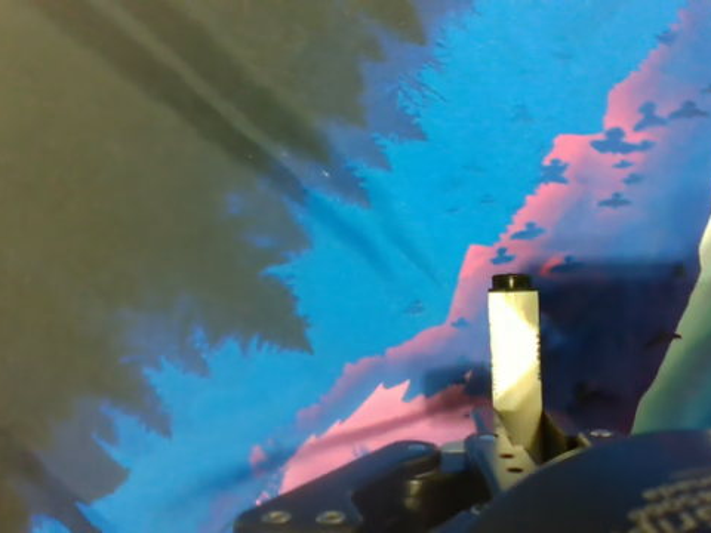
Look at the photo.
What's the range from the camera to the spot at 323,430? Looks like 37.5 centimeters.
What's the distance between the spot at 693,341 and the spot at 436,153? Estimated: 17.6 centimeters.
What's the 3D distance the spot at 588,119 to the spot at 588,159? Close to 2.1 centimeters.
